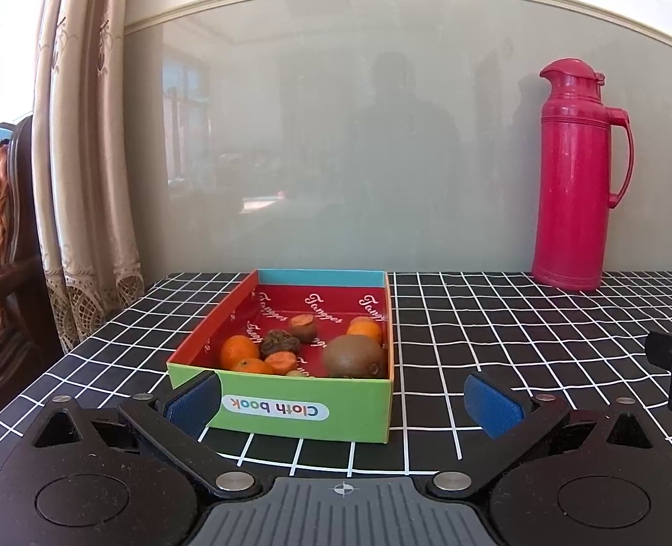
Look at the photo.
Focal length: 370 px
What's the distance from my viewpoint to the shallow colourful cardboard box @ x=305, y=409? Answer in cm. 24.1 cm, roughly.
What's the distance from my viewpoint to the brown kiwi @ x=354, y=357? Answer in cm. 29.1 cm, roughly.
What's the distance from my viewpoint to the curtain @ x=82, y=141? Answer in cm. 54.1 cm, roughly.
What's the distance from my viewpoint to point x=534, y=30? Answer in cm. 50.2 cm, roughly.
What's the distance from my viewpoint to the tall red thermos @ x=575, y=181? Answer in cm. 47.7 cm, roughly.
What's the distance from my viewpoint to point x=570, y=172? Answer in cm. 47.8 cm, roughly.
